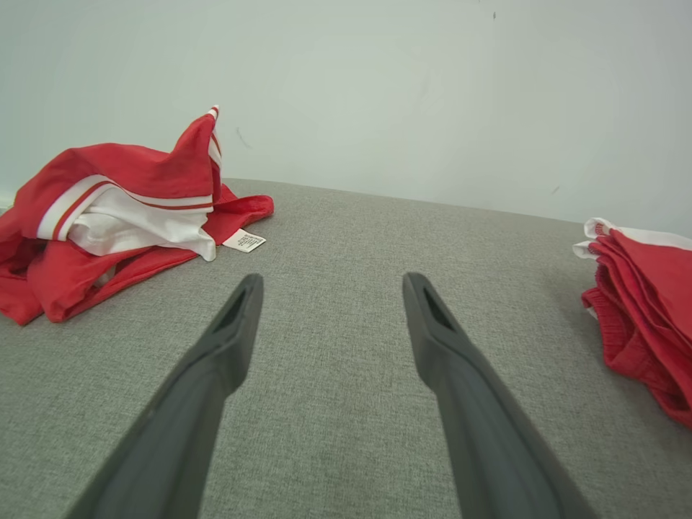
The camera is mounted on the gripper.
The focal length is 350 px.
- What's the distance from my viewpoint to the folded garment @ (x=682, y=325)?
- 20.1 cm
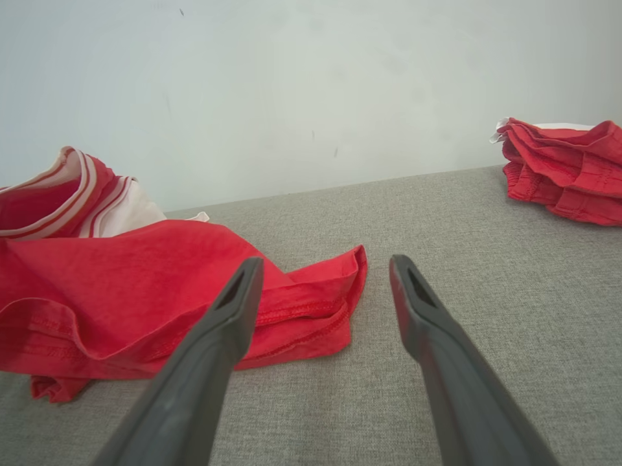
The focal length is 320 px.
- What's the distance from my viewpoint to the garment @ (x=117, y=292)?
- 20.2 cm
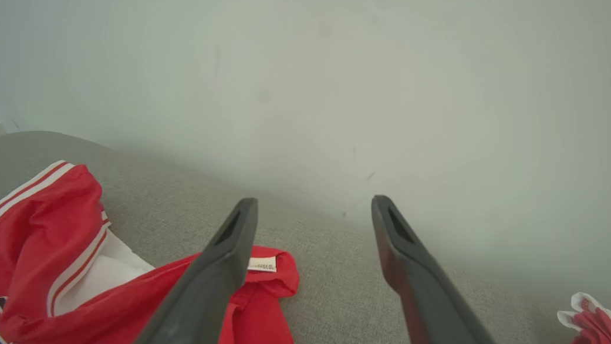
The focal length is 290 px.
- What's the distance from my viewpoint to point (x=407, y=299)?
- 7.2 cm
